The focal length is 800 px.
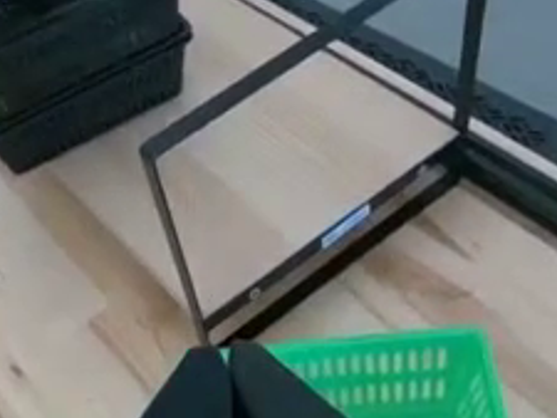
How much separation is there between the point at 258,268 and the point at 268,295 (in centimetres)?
3.1

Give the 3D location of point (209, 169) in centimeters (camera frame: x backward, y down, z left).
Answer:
(-51.6, -2.5, 4.6)

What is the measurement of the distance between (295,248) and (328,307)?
47mm

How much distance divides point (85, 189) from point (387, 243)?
19.8 centimetres

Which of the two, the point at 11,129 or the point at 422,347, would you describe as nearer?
the point at 422,347

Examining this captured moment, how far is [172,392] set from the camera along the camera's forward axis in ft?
0.286

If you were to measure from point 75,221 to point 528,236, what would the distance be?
0.961ft

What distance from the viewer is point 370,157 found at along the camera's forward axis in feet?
1.660

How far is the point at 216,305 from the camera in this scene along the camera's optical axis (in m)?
0.447

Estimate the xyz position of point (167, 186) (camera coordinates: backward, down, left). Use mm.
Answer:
(-512, -14, 72)

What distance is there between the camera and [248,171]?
51.0 cm

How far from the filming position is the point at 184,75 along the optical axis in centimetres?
58.5

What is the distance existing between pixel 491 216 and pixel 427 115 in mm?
74

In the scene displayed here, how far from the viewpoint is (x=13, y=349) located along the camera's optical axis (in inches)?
19.29

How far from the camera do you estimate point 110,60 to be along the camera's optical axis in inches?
20.11

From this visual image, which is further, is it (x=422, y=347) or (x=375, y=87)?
(x=375, y=87)

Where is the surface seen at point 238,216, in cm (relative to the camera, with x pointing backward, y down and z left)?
(-48.7, 0.5, 2.5)

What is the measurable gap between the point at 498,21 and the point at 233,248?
64.03 inches

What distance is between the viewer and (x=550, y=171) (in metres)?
0.525

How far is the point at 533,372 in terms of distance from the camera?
0.453m
